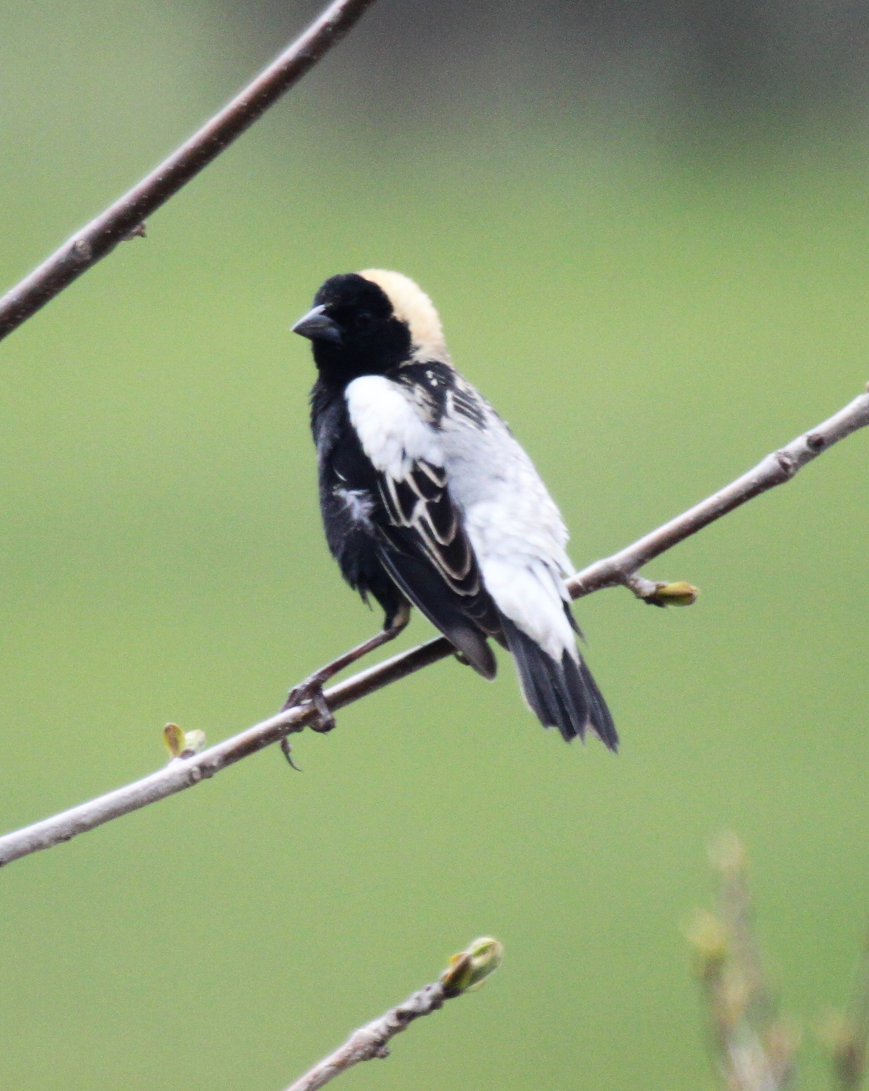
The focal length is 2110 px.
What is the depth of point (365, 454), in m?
0.632
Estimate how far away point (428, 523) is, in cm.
60.5
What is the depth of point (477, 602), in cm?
58.5
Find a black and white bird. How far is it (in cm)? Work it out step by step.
Pixel: (439, 495)
Edges: (325, 282), (574, 738)
Size in the image = sqrt((574 - 325)^2 + (738 - 282)^2) = 520 px
True size ≈ 15.3 cm
Distance from the camera = focal length * true size / size in the image = 2110 * 15.3 / 520 = 62.1 cm
